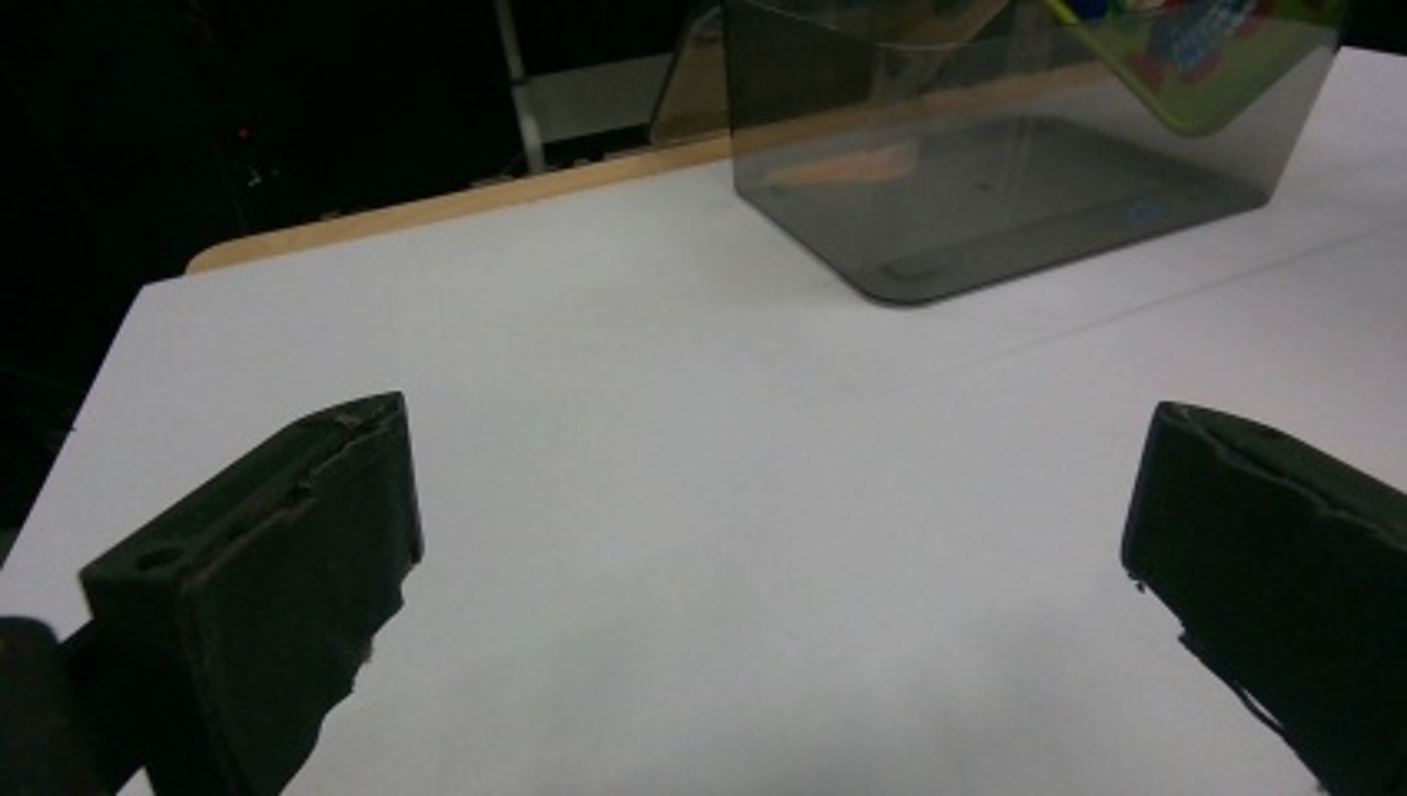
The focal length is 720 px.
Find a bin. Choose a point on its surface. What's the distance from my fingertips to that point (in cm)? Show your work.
Where the fingertips would meet: pixel (765, 446), depth ≈ 11.4 cm
Bin: pixel (997, 213), depth ≈ 27.9 cm
Forward = object depth - fingertip depth = 27.9 - 11.4 = 16.5 cm
Right of the fingertips ≈ 10.5 cm
Down from the fingertips ≈ -8.0 cm
Straight-line distance = √(forward² + right² + down²) = √(16.5² + 10.5² + (-8.0)²) = 21.1 cm
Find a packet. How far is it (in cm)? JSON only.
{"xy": [1212, 58], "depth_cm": 27.7}
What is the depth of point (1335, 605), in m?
0.06
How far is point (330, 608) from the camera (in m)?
0.07
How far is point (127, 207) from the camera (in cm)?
116.6
